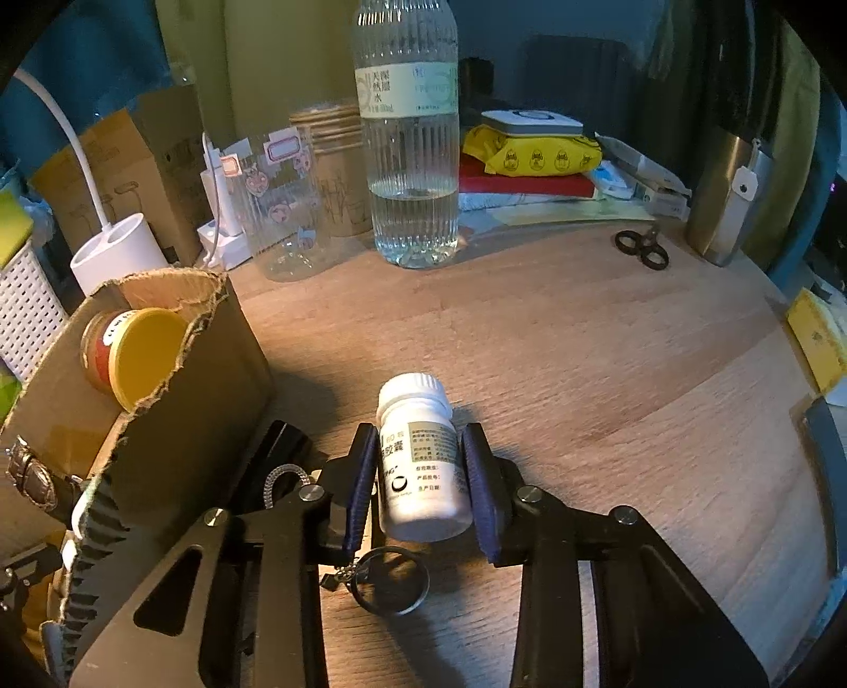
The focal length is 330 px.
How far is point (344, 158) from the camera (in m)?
0.201
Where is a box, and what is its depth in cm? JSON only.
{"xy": [172, 454], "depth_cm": 8.3}
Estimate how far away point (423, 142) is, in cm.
16.1
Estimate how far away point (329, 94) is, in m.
0.256
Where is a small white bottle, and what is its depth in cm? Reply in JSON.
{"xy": [424, 503], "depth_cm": 8.7}
